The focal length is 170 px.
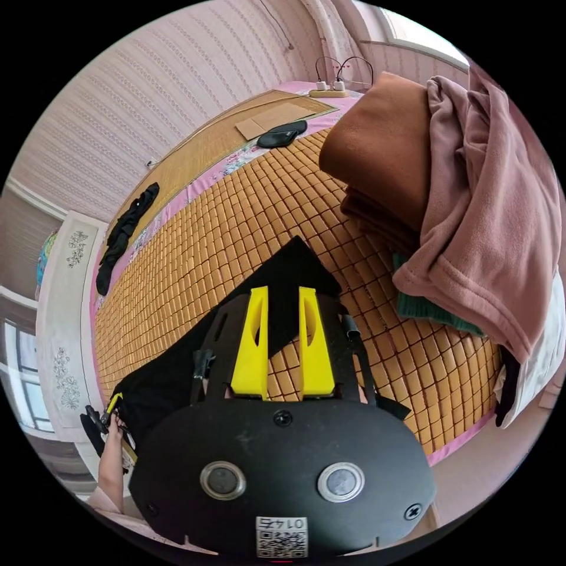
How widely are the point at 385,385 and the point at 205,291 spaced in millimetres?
362

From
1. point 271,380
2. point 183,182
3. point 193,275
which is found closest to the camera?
point 271,380

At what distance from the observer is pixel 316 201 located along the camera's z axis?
285mm

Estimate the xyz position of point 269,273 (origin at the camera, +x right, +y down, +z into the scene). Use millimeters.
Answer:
(-24, -23, 277)

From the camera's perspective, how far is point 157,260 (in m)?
0.423

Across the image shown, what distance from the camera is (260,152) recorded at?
390mm

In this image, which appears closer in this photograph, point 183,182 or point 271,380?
point 271,380

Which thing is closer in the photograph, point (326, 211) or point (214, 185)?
point (326, 211)

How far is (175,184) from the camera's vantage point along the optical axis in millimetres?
530

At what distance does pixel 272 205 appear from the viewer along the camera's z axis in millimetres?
318

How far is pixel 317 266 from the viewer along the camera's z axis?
257mm

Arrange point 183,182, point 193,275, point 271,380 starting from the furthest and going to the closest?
point 183,182 → point 193,275 → point 271,380

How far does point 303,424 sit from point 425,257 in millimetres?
116

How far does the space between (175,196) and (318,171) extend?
21.09 inches

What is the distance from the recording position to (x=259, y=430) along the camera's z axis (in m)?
0.039

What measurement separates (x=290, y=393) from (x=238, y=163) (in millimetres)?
596

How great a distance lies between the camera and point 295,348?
23.9 cm

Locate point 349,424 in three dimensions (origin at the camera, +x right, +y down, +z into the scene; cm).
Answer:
(2.1, 4.4, 4.0)

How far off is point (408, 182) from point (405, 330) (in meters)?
0.192

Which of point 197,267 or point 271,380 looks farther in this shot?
point 197,267

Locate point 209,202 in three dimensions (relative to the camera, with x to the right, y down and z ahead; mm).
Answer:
(-206, -236, 395)

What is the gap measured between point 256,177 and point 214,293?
30.2cm

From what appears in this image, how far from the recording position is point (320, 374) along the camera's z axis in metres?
0.063
